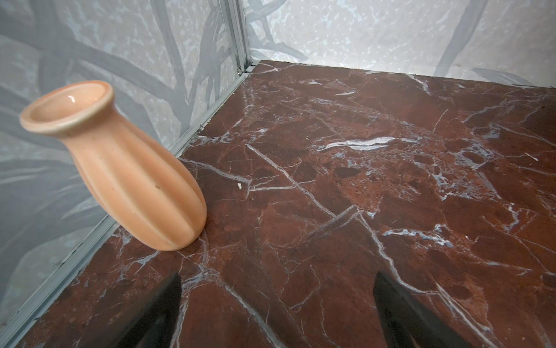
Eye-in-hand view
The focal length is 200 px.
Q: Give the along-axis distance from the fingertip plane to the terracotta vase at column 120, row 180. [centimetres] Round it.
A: 4 centimetres.
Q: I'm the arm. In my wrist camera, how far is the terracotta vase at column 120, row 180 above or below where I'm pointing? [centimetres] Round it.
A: Up: 3 centimetres.
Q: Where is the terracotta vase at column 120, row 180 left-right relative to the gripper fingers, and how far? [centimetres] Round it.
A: Left: 9 centimetres.
